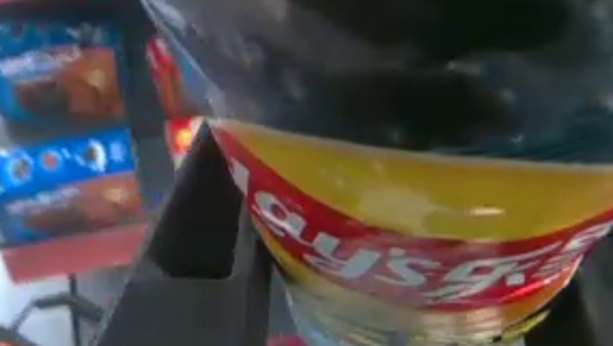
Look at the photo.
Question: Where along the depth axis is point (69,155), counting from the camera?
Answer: I'd say 64.5 centimetres.

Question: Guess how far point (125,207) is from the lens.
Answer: It's about 70.2 centimetres away.

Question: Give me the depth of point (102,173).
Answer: 64.6 centimetres.

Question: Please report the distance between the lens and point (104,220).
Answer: About 71.0 centimetres.

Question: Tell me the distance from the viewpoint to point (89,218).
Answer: Its depth is about 69.7 centimetres.

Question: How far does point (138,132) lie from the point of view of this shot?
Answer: About 71.5 centimetres from the camera.

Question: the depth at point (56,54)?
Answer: The depth is 65.2 centimetres.

